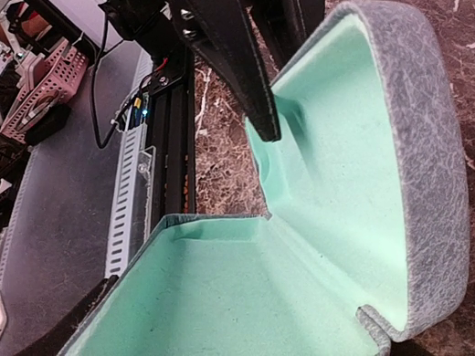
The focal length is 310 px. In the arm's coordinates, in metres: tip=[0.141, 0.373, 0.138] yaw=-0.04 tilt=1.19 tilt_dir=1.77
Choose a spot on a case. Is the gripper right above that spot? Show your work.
Case: pixel (353, 265)
Where the gripper would land: (322, 318)
Gap right in the image ≈ 0.042 m
Gap up in the image ≈ 0.005 m
Image right, in the arm's axes = (cos(yaw), sin(yaw)) = (cos(-0.04), sin(-0.04)) = (0.999, -0.040)
Image up, in the arm's axes = (-sin(yaw), cos(yaw)) = (0.040, 0.999)
Move = gap right × image right + gap up × image up = 0.042 × (0.999, -0.040) + 0.005 × (0.040, 0.999) = (0.042, 0.003) m
Goal = tip + move = (0.141, 0.373) + (0.042, 0.003) = (0.183, 0.376) m
Distance to move = √(0.042² + 0.003²) = 0.042 m
Lined up (within 0.02 m)? 0.042 ≥ 0.02, so no
